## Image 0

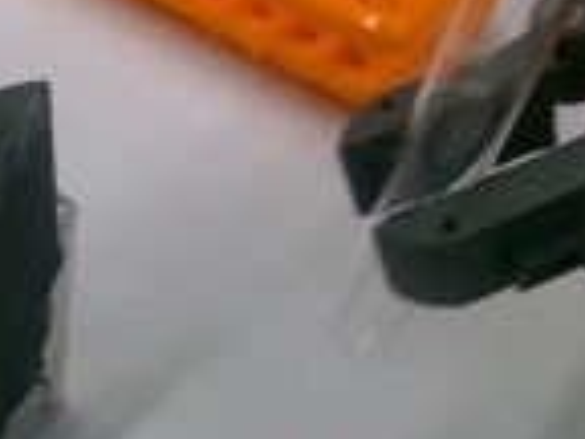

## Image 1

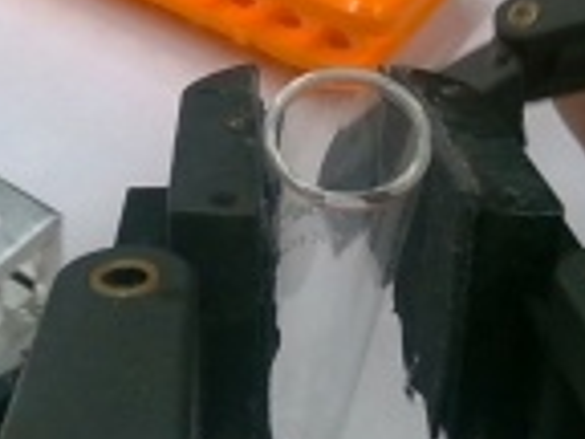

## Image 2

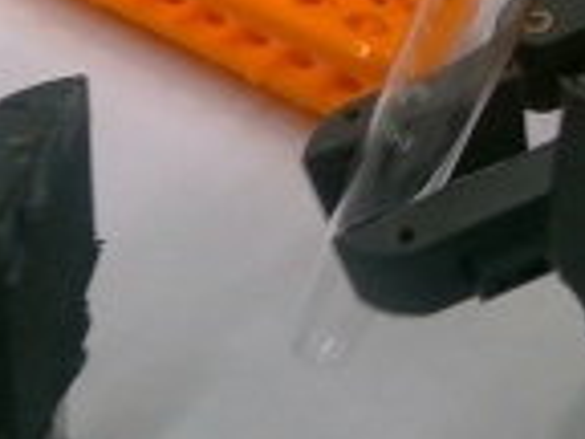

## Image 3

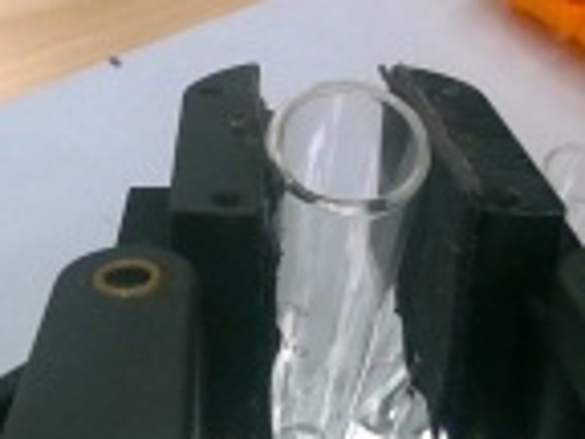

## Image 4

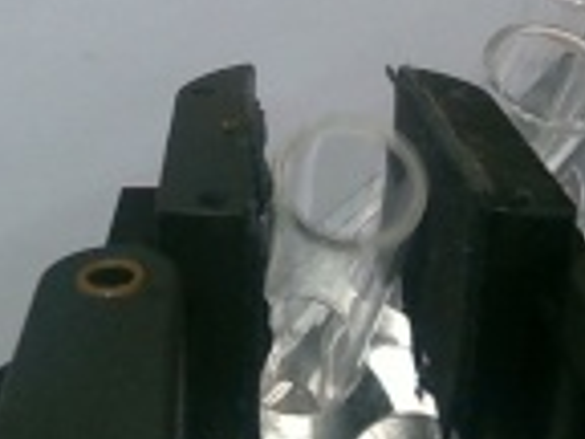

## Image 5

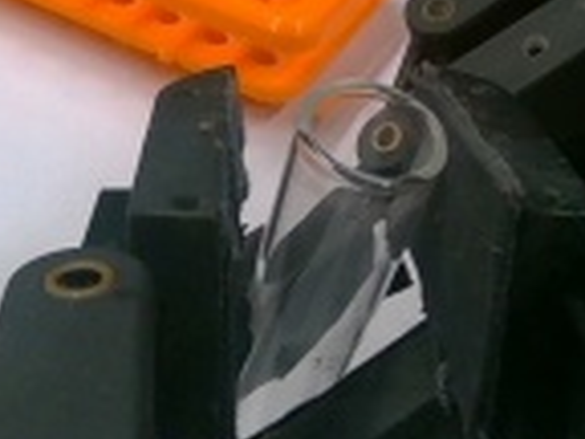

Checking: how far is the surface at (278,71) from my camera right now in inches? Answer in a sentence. The distance between the lens and the surface at (278,71) is 12.9 inches.
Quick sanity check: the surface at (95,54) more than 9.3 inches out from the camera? Yes.
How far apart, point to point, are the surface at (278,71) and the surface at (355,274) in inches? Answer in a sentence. The straight-line distance between the surface at (278,71) and the surface at (355,274) is 9.6 inches.
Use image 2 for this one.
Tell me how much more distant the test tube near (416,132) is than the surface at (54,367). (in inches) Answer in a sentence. The depth offset of the test tube near (416,132) relative to the surface at (54,367) is 1.7 inches.
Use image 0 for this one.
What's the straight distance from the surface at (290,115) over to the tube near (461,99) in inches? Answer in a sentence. The Euclidean distance from the surface at (290,115) to the tube near (461,99) measures 8.6 inches.
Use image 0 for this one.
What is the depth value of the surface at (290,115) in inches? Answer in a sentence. The distance between the lens and the surface at (290,115) is 13.5 inches.
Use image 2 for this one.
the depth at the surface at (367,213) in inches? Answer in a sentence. The depth of the surface at (367,213) is 5.6 inches.
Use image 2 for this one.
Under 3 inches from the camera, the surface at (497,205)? No.
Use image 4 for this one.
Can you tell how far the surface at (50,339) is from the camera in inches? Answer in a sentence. The surface at (50,339) appears at a camera distance of 2.6 inches.
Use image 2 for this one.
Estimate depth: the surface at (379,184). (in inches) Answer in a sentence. The estimated depth of the surface at (379,184) from the camera is 5.5 inches.
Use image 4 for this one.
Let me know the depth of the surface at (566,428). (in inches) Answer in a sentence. The camera is separated from the surface at (566,428) by 3.2 inches.
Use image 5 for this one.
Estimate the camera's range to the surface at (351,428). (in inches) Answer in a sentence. The surface at (351,428) lies at roughly 3.9 inches from the camera.
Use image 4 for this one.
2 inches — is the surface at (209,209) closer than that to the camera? No.
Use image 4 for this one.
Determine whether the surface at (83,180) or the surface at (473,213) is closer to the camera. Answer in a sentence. The nearer to the camera, of the surface at (83,180) and the surface at (473,213), is the surface at (473,213).
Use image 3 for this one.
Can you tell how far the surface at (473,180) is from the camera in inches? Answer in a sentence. From the lens, the surface at (473,180) is about 3.3 inches away.
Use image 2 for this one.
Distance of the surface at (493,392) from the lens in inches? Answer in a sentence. From the look of it, the surface at (493,392) is 11.1 inches from the camera.
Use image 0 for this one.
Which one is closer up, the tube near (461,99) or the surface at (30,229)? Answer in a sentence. Between the tube near (461,99) and the surface at (30,229), the one more in the foreground is the surface at (30,229).
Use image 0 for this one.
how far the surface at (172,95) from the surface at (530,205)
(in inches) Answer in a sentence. The segment joining the surface at (172,95) and the surface at (530,205) has a length of 8.8 inches.
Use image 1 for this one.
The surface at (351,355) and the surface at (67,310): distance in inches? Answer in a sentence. The estimated distance from the surface at (67,310) to the surface at (351,355) is 1.7 inches.
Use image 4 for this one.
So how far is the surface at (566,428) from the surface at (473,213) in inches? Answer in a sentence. The Euclidean distance from the surface at (566,428) to the surface at (473,213) measures 0.8 inches.
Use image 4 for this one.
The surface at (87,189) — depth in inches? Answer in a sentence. The z-distance from the camera to the surface at (87,189) is 8.7 inches.
